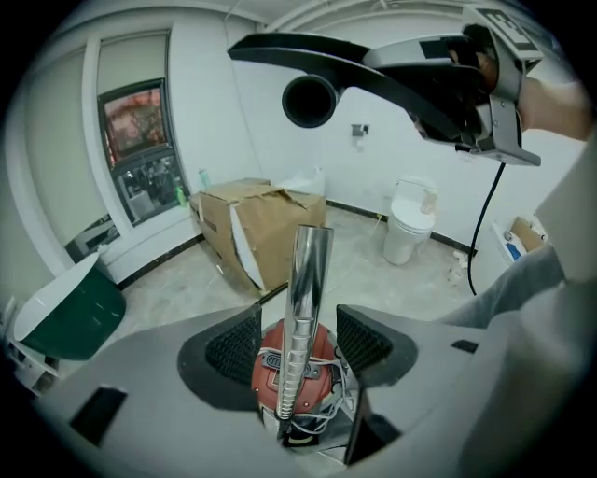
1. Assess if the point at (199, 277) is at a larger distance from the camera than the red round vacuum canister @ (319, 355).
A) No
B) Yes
B) Yes
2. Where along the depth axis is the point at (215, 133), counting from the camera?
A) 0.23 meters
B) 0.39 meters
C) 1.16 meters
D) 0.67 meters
C) 1.16 meters
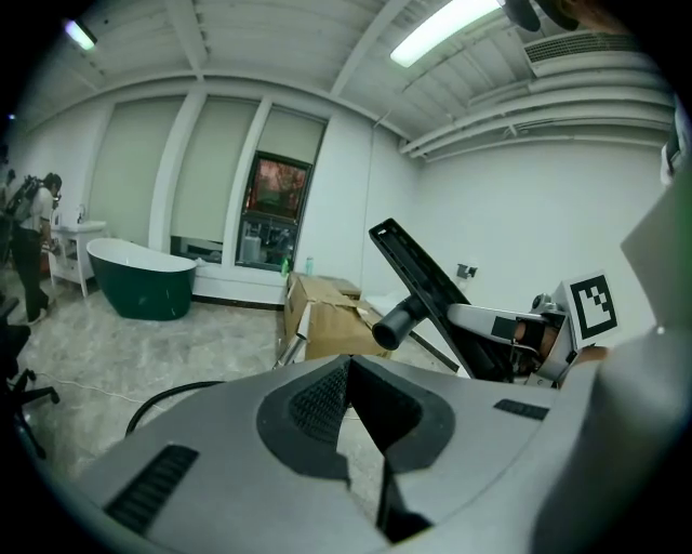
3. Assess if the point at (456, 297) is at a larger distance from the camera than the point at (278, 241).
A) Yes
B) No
B) No
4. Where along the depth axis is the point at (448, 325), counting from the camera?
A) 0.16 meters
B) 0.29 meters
A) 0.16 meters
